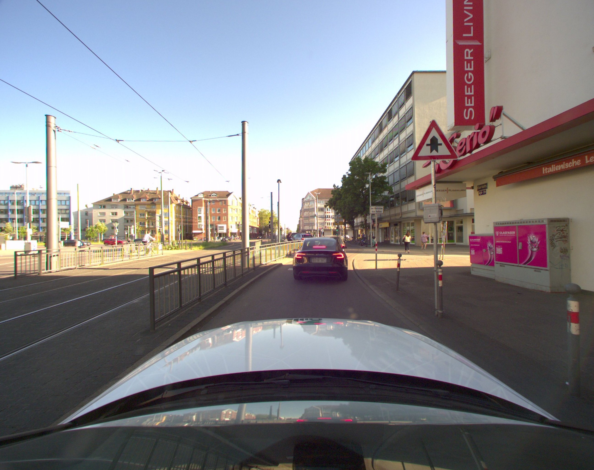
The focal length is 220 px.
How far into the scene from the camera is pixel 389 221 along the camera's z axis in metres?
29.0

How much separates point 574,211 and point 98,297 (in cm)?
1134

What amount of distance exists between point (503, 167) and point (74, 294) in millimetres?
12200

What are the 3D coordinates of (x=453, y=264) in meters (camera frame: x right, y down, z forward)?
(7.13, 1.40, 10.42)

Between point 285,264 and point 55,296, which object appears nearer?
point 55,296

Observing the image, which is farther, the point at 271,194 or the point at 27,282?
the point at 271,194

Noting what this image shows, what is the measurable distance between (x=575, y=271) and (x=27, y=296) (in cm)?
1307

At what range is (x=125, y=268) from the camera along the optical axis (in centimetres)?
1016

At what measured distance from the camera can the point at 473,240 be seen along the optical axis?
7572 millimetres

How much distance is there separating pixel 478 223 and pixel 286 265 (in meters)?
7.97

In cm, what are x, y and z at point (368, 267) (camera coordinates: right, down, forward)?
(299, 149, 989)

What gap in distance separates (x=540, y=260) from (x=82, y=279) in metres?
13.6

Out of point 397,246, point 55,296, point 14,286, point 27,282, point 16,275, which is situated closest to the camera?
point 55,296

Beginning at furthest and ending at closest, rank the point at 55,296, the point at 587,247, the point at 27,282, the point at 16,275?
the point at 16,275
the point at 27,282
the point at 55,296
the point at 587,247

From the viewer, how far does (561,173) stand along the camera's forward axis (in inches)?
210

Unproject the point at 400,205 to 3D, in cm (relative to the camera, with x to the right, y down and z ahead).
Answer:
(1312, -362, 2951)

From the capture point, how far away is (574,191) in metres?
5.09

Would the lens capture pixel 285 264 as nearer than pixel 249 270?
No

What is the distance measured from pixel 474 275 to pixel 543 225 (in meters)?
2.53

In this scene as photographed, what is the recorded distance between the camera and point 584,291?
493cm

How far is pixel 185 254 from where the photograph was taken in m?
17.5

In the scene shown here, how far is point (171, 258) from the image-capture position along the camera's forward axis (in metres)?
14.3

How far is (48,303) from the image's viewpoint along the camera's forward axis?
488 centimetres
